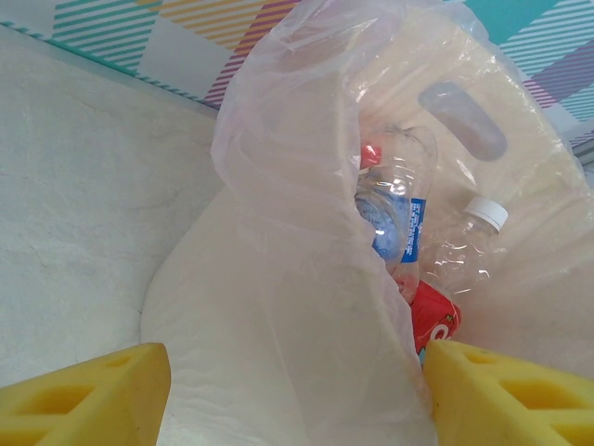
Estimate how far from the lens the surface at (x=81, y=65) is.
A: 39cm B: 18cm

A: 39cm

From where this photo was taken, how far away is the surface at (x=550, y=102)?
A: 27cm B: 53cm C: 14cm

B: 53cm

Is it the surface at (x=27, y=133) or the surface at (x=370, y=411) that's farther from the camera?
A: the surface at (x=370, y=411) B: the surface at (x=27, y=133)

B: the surface at (x=27, y=133)

Could you estimate how far the surface at (x=341, y=233) is from the camera?
A: 6cm B: 10cm

B: 10cm

At what distance from the camera does the surface at (x=340, y=373) appear?
A: 5cm B: 19cm C: 10cm D: 35cm

C: 10cm

If you measured straight from the surface at (x=340, y=373) to the surface at (x=550, y=102) with a ruler, what would you get?
A: 60cm B: 105cm

A: 60cm

How far does the camera sit from the surface at (x=305, y=237)?
A: 10cm B: 18cm

A: 10cm

Tell me how far it is between the surface at (x=81, y=65) and the surface at (x=305, y=237).
A: 88cm B: 19cm C: 41cm

C: 41cm

